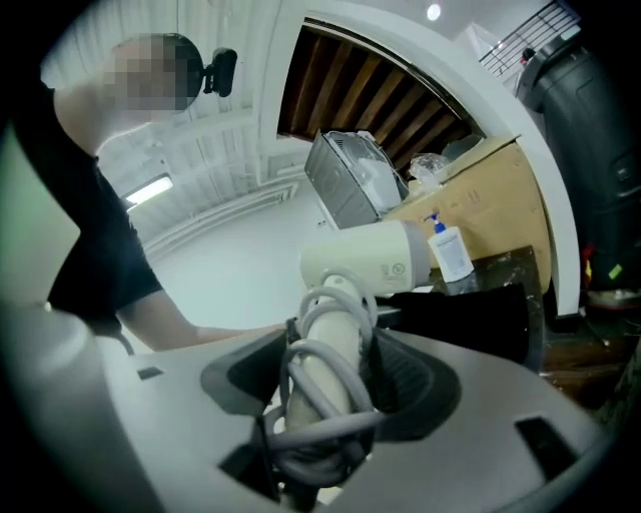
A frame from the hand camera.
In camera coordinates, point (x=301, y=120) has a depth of 1.5 metres.
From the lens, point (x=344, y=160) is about 1.0 metres away.
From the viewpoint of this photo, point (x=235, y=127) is 1.3 metres away.
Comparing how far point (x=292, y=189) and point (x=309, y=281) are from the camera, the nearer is point (x=309, y=281).
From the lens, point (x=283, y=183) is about 2.5 metres away.
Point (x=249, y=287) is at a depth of 2.3 metres.
